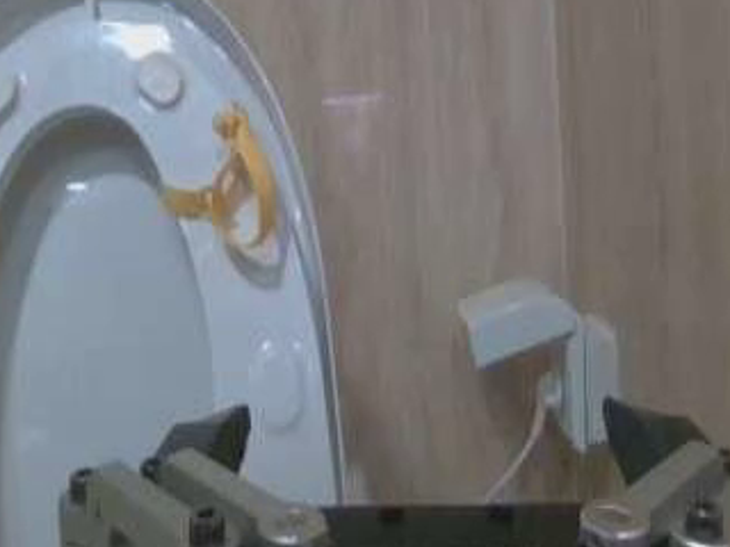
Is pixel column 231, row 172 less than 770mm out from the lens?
Yes

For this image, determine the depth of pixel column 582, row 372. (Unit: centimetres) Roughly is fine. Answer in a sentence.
The camera is separated from pixel column 582, row 372 by 76cm.

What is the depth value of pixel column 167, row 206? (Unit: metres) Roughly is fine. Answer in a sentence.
Pixel column 167, row 206 sits 0.56m from the camera.

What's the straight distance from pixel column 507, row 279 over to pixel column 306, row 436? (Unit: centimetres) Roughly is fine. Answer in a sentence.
The real-world distance between pixel column 507, row 279 and pixel column 306, row 436 is approximately 42cm.

